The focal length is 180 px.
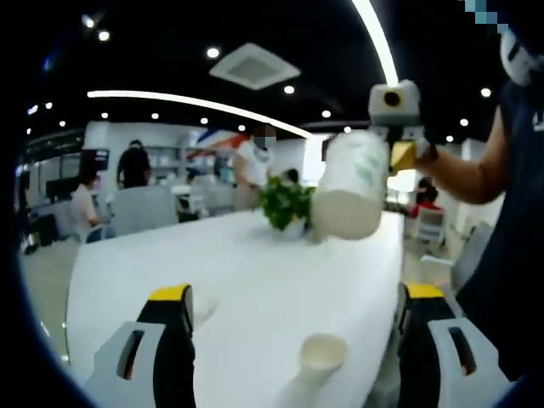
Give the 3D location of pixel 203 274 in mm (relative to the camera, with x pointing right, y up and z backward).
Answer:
(-296, -221, -539)

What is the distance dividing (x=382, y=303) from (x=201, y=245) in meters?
0.771

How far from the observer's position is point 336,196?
0.117 metres

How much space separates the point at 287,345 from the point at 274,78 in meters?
2.803

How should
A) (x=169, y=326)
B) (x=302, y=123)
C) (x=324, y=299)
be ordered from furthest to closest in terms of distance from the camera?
(x=302, y=123)
(x=324, y=299)
(x=169, y=326)

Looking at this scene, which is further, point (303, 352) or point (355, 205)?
point (303, 352)

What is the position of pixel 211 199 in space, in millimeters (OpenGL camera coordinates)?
(-1247, 157, -2661)

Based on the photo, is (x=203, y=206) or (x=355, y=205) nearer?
(x=355, y=205)

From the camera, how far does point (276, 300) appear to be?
0.458 m

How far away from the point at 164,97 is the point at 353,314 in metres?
4.012

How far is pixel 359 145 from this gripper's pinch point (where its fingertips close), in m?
0.120

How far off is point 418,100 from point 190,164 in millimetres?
5559

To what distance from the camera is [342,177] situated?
0.392 ft

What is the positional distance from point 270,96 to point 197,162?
112.73 inches

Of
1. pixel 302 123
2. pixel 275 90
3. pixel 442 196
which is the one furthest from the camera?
pixel 302 123

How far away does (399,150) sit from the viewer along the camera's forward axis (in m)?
0.147

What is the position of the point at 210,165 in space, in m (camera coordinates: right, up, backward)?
(-2.530, 1.388, -5.215)

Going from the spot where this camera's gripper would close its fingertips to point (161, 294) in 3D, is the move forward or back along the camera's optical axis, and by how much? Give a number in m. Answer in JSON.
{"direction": "back", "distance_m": 0.046}

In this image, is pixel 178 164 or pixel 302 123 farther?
pixel 302 123

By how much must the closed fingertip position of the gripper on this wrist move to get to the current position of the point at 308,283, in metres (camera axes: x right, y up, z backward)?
(0.059, -0.188, -0.424)

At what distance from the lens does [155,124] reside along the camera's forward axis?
3.516 metres

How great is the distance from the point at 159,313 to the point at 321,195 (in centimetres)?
12.3

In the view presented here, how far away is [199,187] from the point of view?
2.519 meters

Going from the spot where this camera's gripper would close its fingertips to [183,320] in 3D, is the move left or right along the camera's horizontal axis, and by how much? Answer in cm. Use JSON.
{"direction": "left", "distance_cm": 5.1}

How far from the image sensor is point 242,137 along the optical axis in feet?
19.667

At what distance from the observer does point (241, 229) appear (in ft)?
3.415

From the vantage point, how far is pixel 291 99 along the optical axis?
12.646 feet
